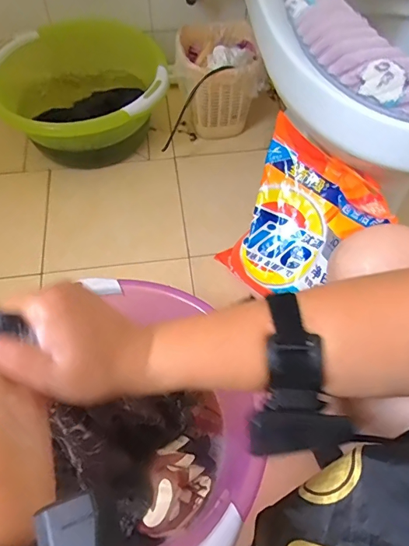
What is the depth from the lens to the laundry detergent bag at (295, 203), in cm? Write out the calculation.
Edge pixels: (340, 160), (246, 285)
True span across the view ~ 27.4 cm
Span in pixels = sqrt((340 - 246)**2 + (285 - 160)**2) = 156 px
Focal length ~ 430 px
Depth = focal length * true span / span in pixels = 430 * 27.4 / 156 = 75.5 cm
